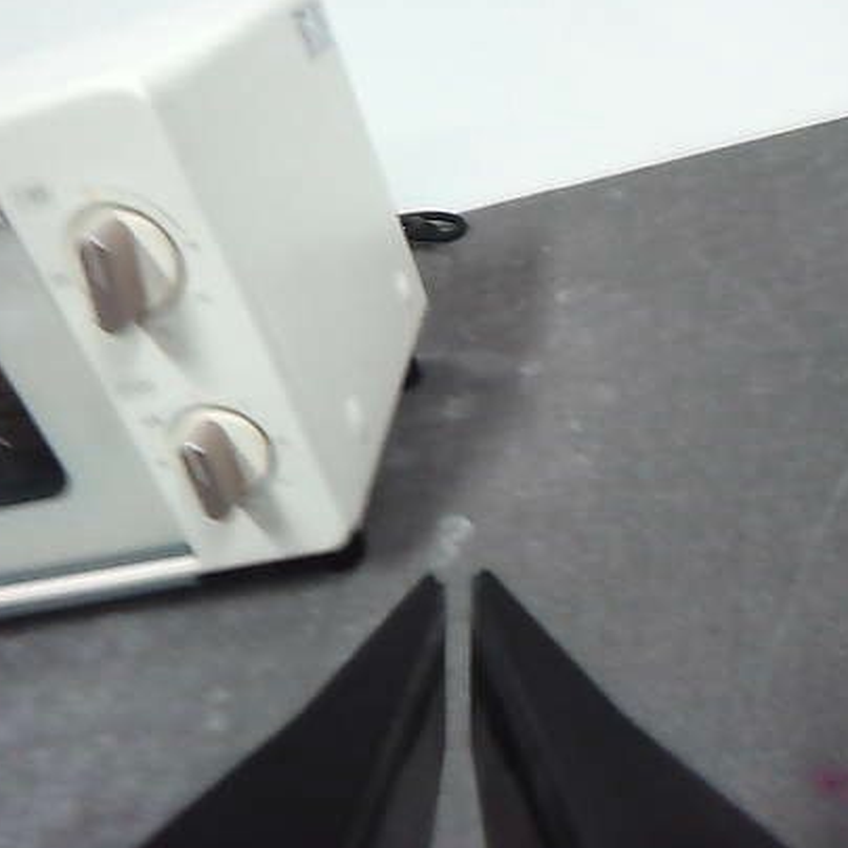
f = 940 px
Prompt: Tell me the sideways offset of the cream Toshiba oven @ <97, 303> relative to the end effector. Tell me briefly.
Response: Roughly 4.3 inches to the left.

Prompt: How far away along the pointing direction is the cream Toshiba oven @ <97, 303> from the gripper fingertips? Answer in a sentence.
Response: It's 6.9 inches.

